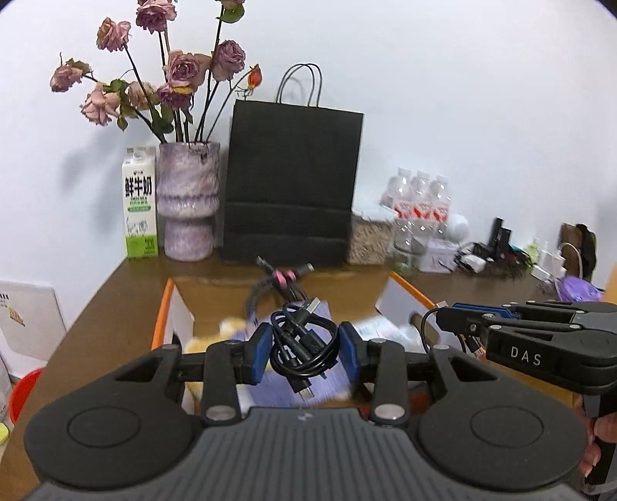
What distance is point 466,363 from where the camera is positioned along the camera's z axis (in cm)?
8.0

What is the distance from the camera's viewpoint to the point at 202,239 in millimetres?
565

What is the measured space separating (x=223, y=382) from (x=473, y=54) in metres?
0.942

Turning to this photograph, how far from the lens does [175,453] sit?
0.042m

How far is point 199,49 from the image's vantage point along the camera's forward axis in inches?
19.09

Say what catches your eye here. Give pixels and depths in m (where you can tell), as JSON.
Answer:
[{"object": "milk carton", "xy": [140, 202], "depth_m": 0.509}, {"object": "open cardboard box", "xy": [167, 308], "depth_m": 0.286}, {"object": "purple cloth", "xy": [266, 385]}, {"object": "black paper bag", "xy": [291, 185], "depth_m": 0.543}, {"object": "thin cable", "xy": [422, 328]}]

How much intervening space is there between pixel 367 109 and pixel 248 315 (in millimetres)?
540

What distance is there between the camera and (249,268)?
57.1 cm

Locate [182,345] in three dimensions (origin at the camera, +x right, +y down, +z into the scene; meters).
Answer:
(-0.139, 0.099, 0.292)

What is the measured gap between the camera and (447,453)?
0.138 feet

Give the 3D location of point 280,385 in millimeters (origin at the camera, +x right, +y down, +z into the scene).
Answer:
(-22, 106, 222)

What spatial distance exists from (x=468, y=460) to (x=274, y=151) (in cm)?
54.0

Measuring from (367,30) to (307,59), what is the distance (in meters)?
0.178

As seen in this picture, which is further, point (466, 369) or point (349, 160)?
point (349, 160)

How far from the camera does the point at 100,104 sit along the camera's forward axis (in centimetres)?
31.3

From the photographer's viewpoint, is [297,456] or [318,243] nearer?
[297,456]

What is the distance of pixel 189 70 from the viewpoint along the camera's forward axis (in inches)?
13.53

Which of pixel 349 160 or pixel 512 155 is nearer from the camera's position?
pixel 349 160
